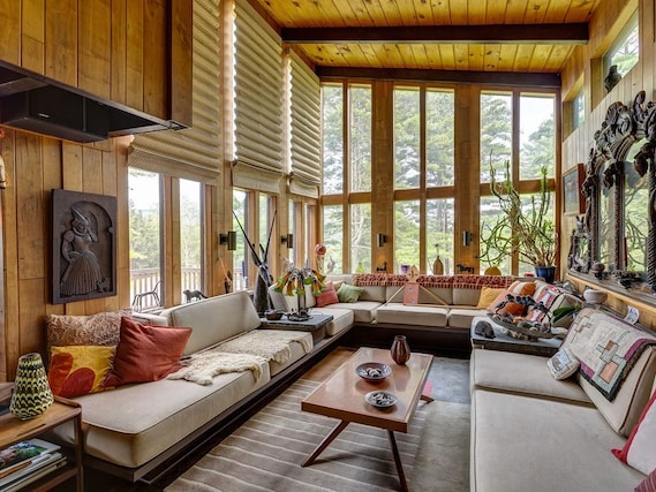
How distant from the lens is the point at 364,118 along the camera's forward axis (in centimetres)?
614

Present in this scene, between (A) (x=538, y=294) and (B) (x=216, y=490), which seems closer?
(B) (x=216, y=490)

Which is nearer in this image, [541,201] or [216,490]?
[216,490]

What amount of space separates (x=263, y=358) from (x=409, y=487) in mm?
1351

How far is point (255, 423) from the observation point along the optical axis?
108 inches

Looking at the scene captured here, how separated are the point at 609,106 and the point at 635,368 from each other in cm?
255

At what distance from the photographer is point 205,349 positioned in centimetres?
313

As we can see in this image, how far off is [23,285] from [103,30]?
1579 millimetres

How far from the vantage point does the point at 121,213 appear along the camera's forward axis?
9.78 feet

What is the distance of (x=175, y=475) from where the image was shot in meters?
2.14

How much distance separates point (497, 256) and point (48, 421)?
5347 mm

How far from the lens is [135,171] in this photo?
125 inches

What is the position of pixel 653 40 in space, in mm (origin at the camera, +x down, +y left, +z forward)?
(-1434, -2270, 2578)

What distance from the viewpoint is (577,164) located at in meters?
4.21

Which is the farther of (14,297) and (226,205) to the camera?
(226,205)

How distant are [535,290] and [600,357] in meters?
2.28

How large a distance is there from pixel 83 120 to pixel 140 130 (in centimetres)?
34

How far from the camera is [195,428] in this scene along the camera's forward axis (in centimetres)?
212

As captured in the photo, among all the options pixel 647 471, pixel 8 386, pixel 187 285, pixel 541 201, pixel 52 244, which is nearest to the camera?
pixel 647 471

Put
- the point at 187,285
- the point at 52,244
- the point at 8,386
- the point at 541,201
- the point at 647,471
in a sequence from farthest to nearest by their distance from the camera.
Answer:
the point at 541,201, the point at 187,285, the point at 52,244, the point at 8,386, the point at 647,471

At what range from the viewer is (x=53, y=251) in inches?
96.2

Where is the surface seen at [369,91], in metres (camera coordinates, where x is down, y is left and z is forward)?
(-2.54, -0.68, 6.12)

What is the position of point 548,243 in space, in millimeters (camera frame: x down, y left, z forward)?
(-33, -3018, 5077)
